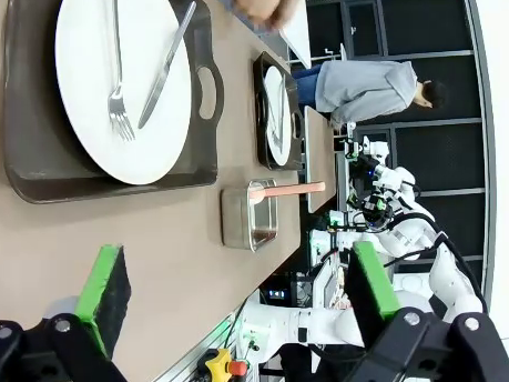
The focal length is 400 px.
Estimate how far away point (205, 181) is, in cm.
58.9
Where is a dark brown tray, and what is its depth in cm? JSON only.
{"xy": [50, 168], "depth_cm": 33.3}
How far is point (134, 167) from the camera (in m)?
0.43
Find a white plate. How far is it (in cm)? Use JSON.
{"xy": [272, 80], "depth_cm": 101.6}
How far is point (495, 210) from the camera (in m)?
3.33
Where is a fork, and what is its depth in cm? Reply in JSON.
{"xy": [116, 108], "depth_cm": 41.1}
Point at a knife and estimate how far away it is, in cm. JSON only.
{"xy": [163, 73], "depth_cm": 50.1}
